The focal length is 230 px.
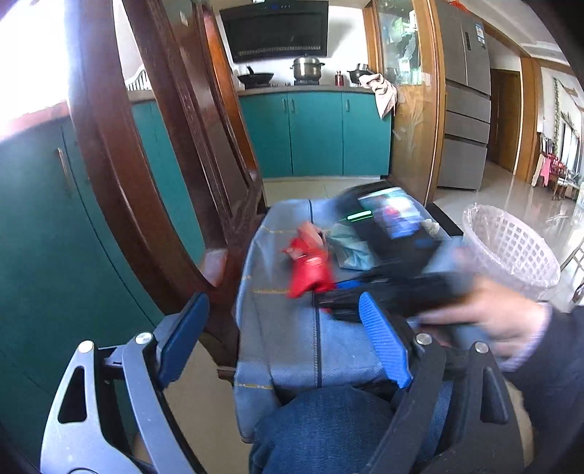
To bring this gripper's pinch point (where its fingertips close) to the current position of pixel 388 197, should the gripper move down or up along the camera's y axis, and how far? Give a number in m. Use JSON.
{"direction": "up", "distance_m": 0.070}

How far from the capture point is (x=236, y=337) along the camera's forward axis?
234mm

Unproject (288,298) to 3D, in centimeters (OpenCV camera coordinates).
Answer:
(0.8, 9.0, 31.1)

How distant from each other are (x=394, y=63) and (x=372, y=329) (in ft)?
6.508

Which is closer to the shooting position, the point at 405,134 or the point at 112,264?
the point at 112,264

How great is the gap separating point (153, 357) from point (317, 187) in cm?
168.8

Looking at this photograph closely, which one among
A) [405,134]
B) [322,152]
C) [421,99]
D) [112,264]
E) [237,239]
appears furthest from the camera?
[322,152]

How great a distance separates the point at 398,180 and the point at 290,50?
148.7 centimetres

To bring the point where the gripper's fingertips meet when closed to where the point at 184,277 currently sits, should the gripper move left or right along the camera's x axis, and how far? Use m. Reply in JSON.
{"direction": "left", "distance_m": 0.076}

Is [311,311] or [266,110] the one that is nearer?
[311,311]

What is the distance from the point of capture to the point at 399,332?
7.6 cm

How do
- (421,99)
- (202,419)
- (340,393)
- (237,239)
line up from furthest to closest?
(421,99), (202,419), (237,239), (340,393)

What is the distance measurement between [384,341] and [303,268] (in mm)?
202

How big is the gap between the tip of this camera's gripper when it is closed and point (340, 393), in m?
0.122

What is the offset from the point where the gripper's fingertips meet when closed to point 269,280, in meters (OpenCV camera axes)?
(-0.021, 0.035, 0.211)

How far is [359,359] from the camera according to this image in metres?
0.220

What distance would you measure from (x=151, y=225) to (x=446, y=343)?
0.792ft

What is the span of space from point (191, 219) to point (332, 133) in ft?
4.184

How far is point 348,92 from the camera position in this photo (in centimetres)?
138.0

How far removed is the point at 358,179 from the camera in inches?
69.24

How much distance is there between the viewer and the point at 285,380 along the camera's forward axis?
216 millimetres

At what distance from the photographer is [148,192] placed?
0.430ft

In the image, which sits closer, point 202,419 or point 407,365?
point 407,365

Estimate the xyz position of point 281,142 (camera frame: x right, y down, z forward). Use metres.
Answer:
(-0.012, -0.713, 1.631)

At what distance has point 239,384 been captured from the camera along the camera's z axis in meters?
0.212

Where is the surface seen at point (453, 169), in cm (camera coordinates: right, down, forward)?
(149.3, -57.5, 148.6)

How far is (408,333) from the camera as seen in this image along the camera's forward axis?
7.5cm
